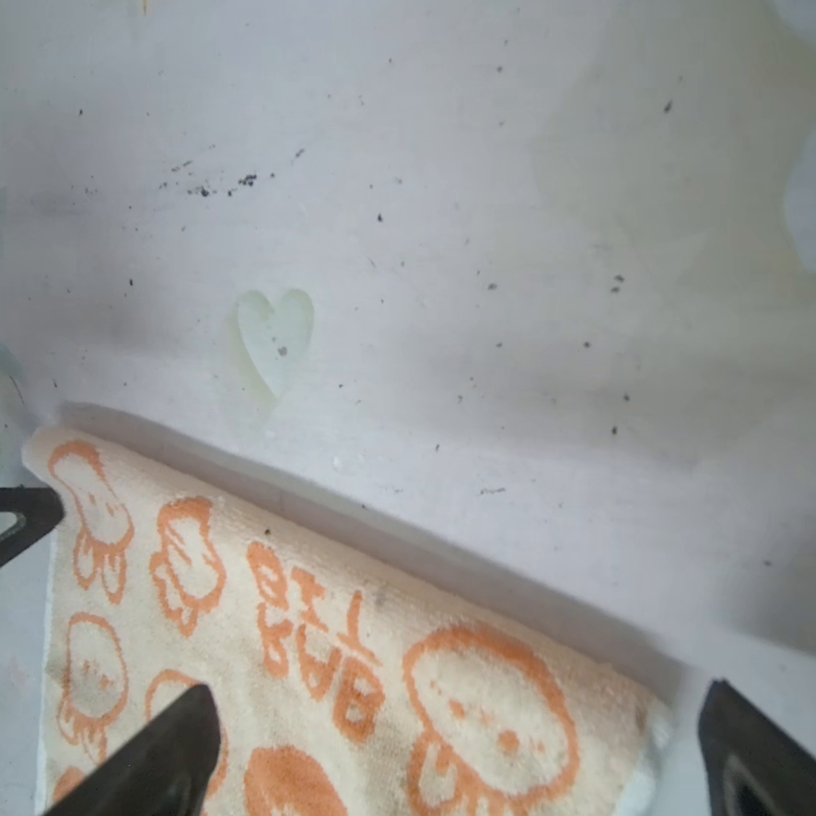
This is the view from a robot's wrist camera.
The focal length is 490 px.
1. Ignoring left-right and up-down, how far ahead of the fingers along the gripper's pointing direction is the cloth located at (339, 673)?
Approximately 43 mm
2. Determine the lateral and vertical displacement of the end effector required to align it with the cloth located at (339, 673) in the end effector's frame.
35 mm left and 43 mm down
